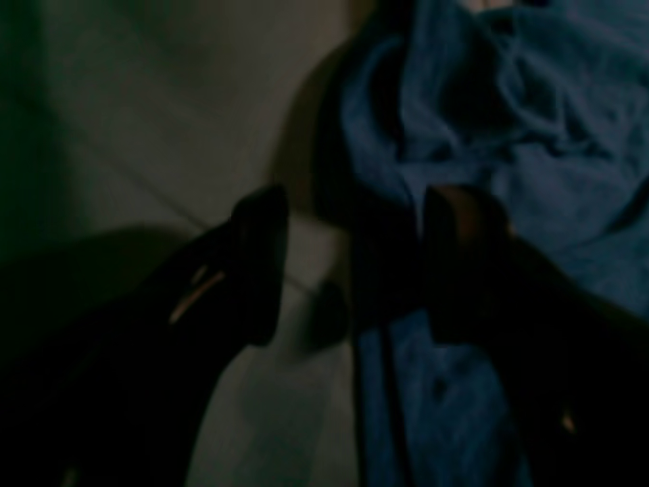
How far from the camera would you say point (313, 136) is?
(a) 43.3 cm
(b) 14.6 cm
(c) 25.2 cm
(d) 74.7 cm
b
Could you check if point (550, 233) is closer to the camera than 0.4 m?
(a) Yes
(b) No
a
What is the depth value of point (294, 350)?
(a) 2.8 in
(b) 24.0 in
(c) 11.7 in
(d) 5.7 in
d
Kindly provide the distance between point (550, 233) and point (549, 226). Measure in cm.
0.4 cm
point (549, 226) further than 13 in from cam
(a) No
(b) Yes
a
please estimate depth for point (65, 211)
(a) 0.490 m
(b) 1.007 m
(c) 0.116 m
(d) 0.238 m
c
